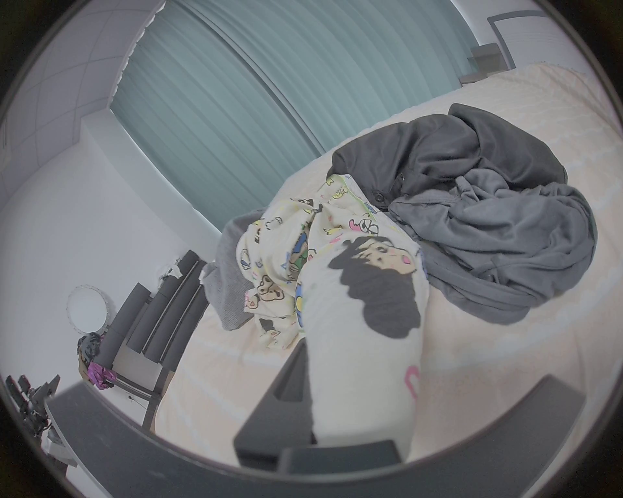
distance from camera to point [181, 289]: 144 cm
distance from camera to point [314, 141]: 122 cm
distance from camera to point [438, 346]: 10 cm
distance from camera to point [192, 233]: 171 cm
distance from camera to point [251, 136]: 126 cm
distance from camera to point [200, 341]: 33 cm
